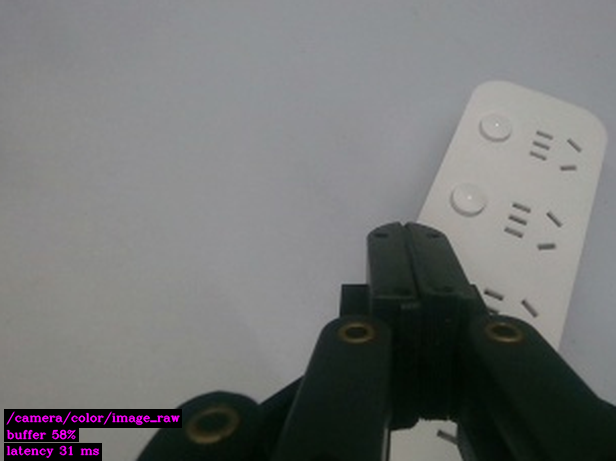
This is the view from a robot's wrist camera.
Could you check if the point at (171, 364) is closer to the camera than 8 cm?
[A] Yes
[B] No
B
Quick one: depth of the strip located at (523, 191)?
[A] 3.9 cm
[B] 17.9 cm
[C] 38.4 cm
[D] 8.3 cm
B
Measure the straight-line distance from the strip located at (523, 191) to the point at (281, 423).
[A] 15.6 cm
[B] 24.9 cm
A
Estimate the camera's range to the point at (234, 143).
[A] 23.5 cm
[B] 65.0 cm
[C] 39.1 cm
A
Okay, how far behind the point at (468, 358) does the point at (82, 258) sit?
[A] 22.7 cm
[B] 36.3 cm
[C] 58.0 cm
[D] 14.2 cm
D
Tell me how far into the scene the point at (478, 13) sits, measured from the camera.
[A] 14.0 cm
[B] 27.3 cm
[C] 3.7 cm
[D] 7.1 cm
B
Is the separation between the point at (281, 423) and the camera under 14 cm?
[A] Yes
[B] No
A
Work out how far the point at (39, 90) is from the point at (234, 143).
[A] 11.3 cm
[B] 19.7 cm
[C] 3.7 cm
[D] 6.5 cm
A
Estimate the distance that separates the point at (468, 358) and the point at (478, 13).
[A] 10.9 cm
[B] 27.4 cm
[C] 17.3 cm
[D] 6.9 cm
B
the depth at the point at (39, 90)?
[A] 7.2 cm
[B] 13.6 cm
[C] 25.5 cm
C
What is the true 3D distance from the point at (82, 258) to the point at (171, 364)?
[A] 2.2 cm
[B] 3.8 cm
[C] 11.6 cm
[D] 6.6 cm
D
